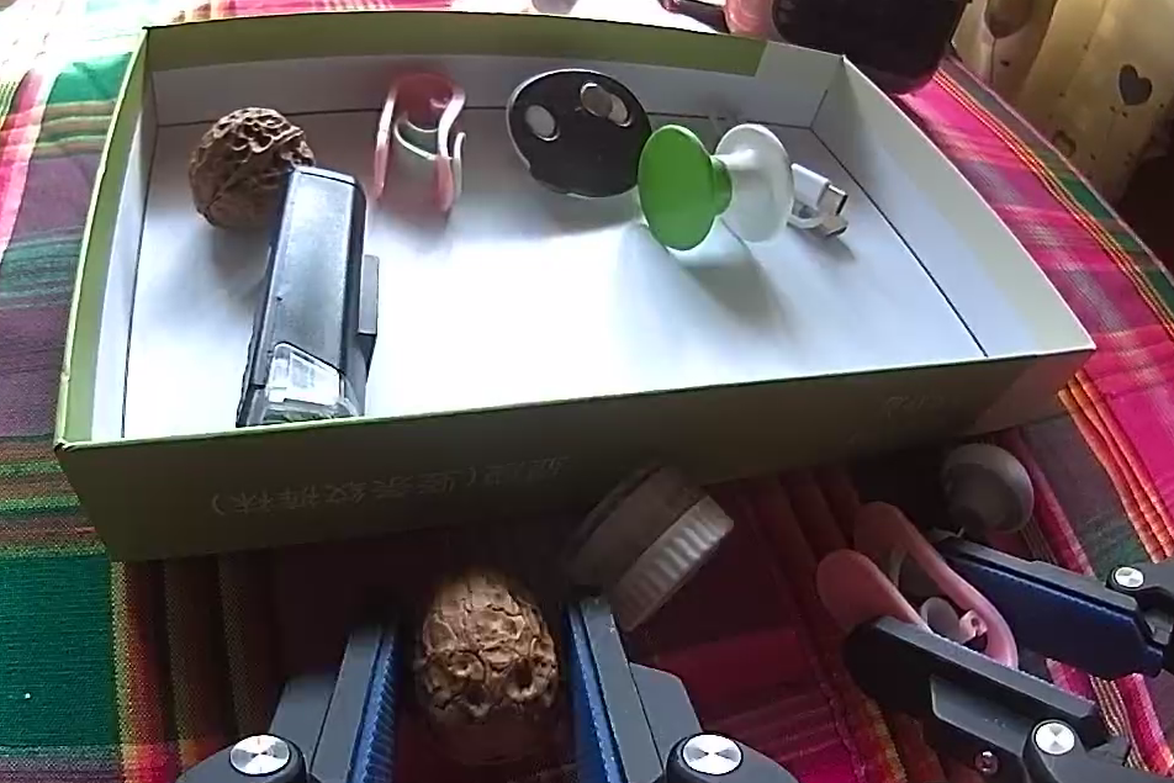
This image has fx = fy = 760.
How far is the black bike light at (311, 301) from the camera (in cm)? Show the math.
Real span ≈ 1.7 cm
Edge pixels: (264, 293), (359, 309)
Apparent span = √((359 − 264)² + (309 − 293)²) = 96 px
Depth = focal length × real span ÷ apparent span = 760 × 1.7 ÷ 96 = 13.5 cm
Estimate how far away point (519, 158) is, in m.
0.213
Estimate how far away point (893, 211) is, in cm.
22.8
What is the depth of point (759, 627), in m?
0.137
